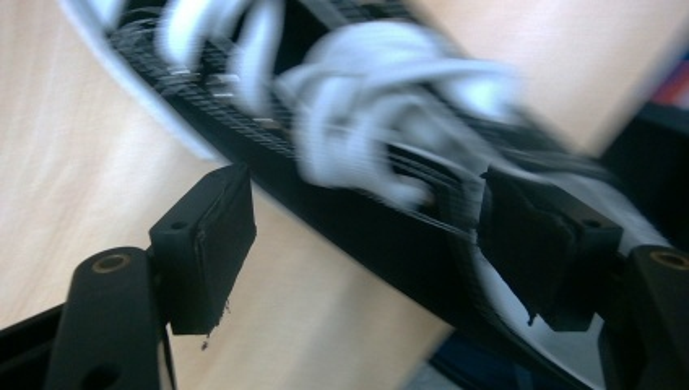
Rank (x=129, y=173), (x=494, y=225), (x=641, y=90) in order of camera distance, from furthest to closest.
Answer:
1. (x=129, y=173)
2. (x=641, y=90)
3. (x=494, y=225)

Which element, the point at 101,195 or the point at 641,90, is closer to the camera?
the point at 641,90

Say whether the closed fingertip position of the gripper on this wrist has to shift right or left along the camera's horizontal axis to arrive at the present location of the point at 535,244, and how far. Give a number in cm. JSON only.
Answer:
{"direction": "right", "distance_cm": 3.8}

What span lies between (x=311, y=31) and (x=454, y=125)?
60mm

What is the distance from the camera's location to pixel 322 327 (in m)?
0.170

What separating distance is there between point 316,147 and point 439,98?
48mm

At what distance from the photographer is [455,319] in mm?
154

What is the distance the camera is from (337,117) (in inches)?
5.04

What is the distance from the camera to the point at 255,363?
0.177 meters

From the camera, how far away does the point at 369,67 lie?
4.39 inches

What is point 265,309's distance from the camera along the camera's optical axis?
6.69 inches

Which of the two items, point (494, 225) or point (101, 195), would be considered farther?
point (101, 195)

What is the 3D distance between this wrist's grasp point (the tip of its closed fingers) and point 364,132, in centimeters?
2.6

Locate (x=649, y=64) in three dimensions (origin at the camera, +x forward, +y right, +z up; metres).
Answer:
(0.136, 0.118, 0.051)

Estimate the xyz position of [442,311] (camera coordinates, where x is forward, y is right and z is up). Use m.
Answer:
(0.154, 0.043, -0.051)

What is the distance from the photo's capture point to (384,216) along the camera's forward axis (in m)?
0.144

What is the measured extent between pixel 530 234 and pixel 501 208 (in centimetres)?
1.3

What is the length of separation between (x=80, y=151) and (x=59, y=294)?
0.249ft

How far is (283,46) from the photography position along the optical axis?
12.6 cm

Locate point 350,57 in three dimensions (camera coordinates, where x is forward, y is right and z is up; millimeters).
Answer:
(115, 2, 45)

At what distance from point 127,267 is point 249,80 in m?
0.092

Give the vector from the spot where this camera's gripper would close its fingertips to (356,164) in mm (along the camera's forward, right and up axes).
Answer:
(22, 0, 6)

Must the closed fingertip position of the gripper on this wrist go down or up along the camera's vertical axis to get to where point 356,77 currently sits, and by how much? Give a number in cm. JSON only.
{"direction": "up", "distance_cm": 3.3}

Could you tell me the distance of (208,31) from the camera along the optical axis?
0.137 meters

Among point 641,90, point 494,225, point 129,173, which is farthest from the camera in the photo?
point 129,173

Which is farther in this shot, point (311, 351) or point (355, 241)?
point (311, 351)

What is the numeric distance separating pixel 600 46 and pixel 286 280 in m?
0.162
